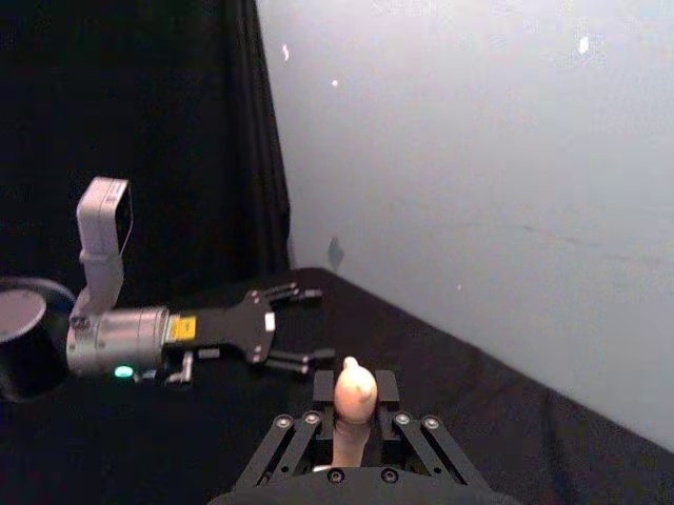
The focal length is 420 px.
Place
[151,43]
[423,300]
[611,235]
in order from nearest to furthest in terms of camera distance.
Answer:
[611,235] → [423,300] → [151,43]

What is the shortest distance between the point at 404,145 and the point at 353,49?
0.189 meters

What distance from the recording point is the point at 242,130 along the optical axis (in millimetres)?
951

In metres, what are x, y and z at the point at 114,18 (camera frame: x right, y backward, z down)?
(-0.421, -0.785, -0.449)

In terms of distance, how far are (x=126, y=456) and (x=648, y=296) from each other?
1.674ft

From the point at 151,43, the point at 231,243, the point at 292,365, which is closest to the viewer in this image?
the point at 292,365

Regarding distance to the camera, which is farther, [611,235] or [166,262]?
[166,262]

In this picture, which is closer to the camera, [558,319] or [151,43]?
[558,319]

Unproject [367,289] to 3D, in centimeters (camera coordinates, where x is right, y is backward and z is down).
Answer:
(6.1, -77.7, 6.9)

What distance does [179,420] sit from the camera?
0.451 metres

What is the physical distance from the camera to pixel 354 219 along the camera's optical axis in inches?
30.04

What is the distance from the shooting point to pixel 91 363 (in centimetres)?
33.9

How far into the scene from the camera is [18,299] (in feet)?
1.128

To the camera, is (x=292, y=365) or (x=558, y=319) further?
(x=558, y=319)

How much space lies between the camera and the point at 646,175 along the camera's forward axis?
0.349 meters

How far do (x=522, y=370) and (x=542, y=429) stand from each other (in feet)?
0.352

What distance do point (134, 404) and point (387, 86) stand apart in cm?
53.8

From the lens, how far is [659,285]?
359 mm

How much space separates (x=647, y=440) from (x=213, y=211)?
2.853 feet

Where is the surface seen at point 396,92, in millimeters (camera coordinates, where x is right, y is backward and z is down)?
(89, -593, -231)

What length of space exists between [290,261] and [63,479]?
2.392 feet

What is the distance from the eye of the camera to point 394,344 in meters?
0.581

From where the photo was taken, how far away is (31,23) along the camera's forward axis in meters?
0.721
